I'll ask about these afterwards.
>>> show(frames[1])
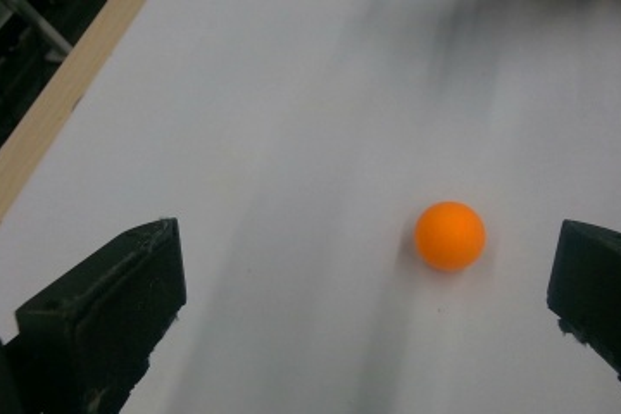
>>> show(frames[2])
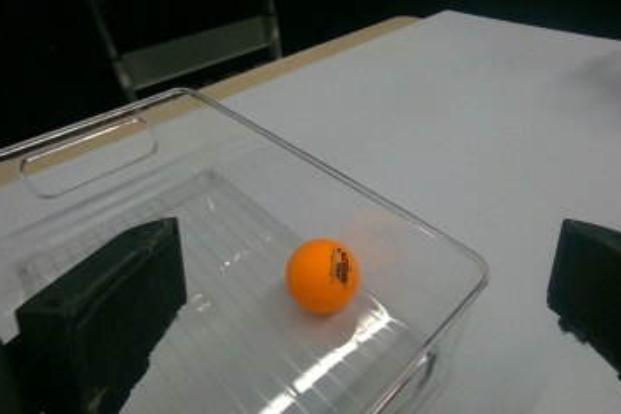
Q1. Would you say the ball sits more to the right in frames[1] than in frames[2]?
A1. yes

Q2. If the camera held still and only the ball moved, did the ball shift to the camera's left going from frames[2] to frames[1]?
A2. no

